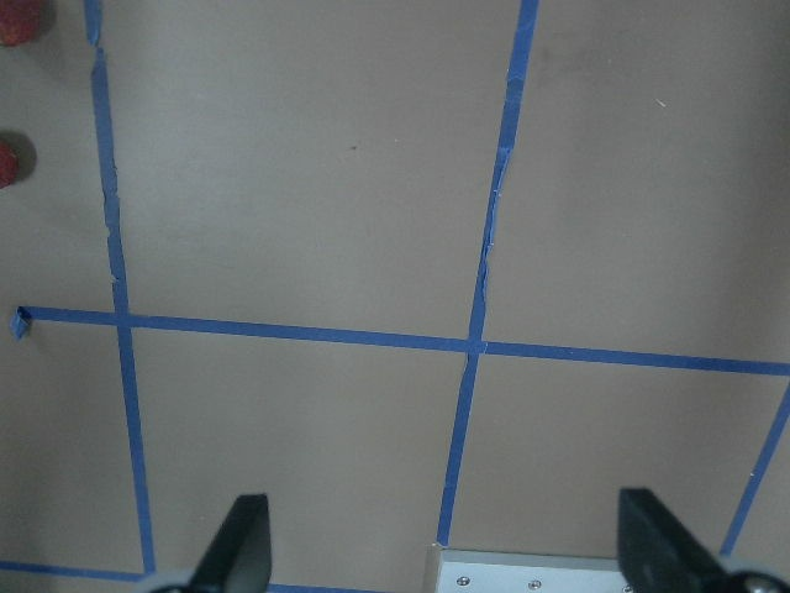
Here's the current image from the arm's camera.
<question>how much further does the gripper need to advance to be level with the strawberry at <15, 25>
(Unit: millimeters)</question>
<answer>160 mm.</answer>
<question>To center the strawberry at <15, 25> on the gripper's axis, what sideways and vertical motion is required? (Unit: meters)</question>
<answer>Left: 0.217 m and up: 0.187 m.</answer>
